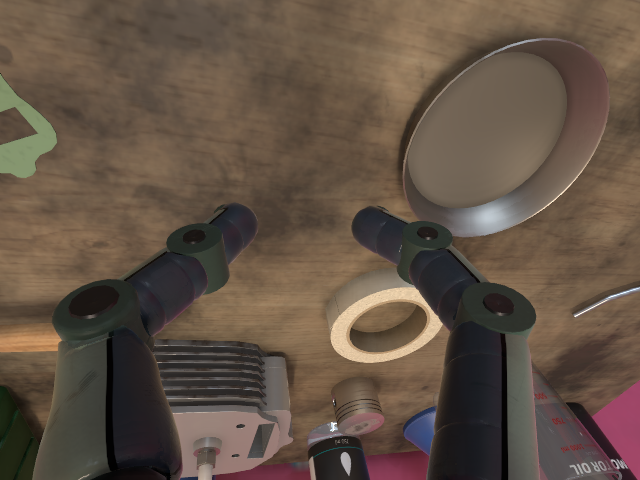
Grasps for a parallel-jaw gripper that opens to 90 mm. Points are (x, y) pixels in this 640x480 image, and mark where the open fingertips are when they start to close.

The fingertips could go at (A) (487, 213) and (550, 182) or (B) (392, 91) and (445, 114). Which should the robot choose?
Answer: B

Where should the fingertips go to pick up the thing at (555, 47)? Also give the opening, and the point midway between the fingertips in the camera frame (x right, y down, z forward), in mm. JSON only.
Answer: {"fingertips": [[545, 83], [591, 35]], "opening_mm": 34, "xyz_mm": [156, -113, 230]}

